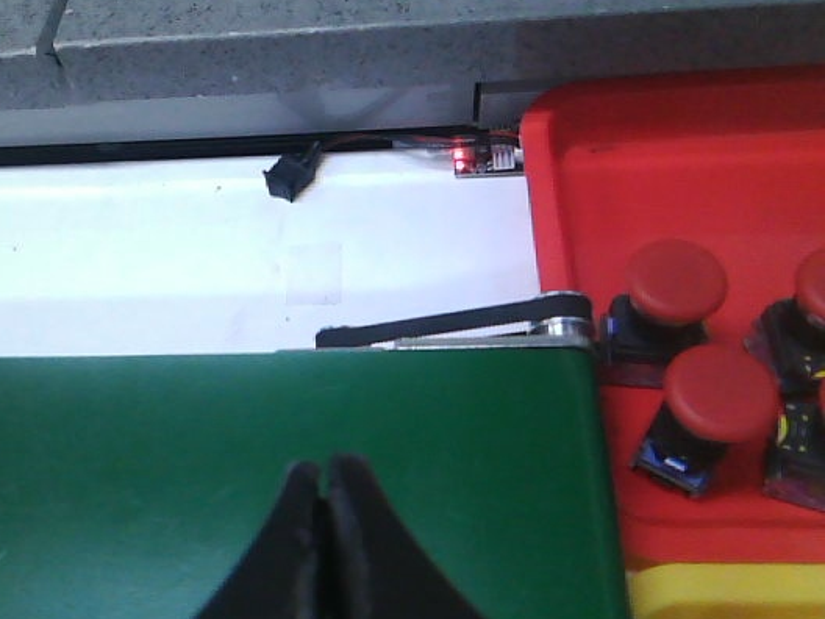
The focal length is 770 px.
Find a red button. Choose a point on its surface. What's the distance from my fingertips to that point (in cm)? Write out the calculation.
Where the fingertips would meet: pixel (340, 521), depth ≈ 11.7 cm
Red button: pixel (719, 390), depth ≈ 27.6 cm
Forward = object depth − fingertip depth = 27.6 − 11.7 = 15.9 cm
Right of the fingertips ≈ 13.9 cm
Down from the fingertips ≈ -0.4 cm
Total distance = √(forward² + right² + down²) = √(15.9² + 13.9² + (-0.4)²) = 21.1 cm
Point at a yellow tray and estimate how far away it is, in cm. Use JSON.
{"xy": [691, 608], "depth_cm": 28.8}
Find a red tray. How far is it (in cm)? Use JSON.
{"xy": [708, 160], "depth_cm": 42.2}
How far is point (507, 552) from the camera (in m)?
0.264
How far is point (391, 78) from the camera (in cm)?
40.1
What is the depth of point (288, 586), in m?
0.078
